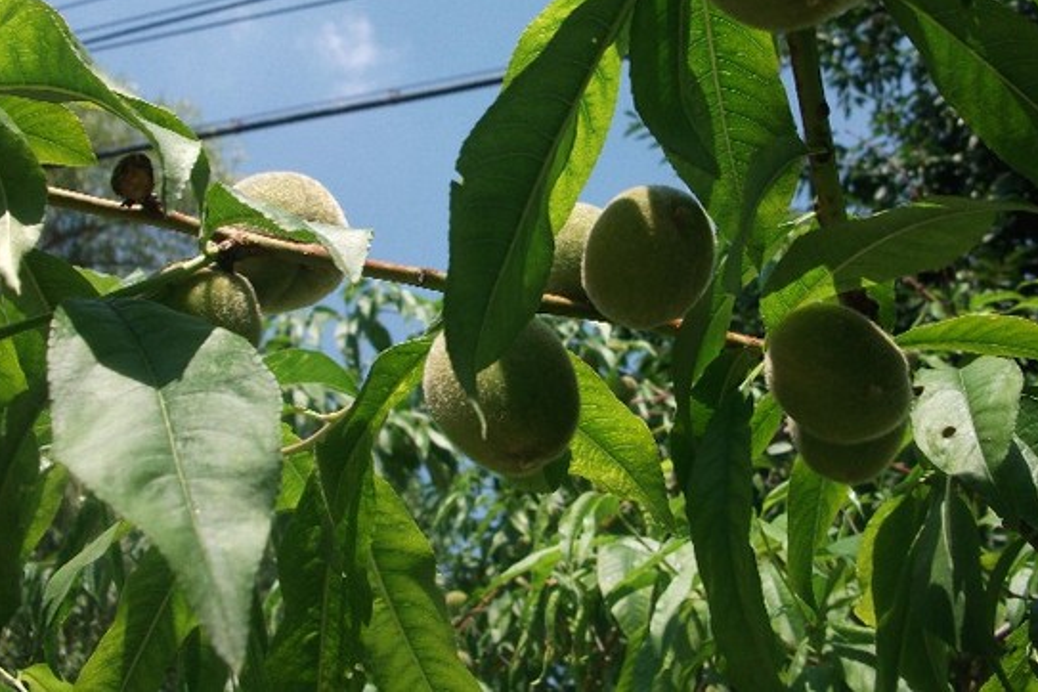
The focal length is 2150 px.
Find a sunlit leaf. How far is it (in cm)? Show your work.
Position in the image: (174, 444)
Edge pixels: (106, 302), (239, 666)
Span in pixels = sqrt((239 - 106)^2 + (666 - 302)^2) = 388 px
Physical span ≈ 7.6 cm
Depth = focal length * physical span / span in pixels = 2150 * 7.6 / 388 = 42.1 cm
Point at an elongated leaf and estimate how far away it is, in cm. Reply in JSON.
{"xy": [534, 159], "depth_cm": 52.1}
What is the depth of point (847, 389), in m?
0.561
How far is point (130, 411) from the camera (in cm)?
42.7
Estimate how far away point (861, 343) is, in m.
0.567
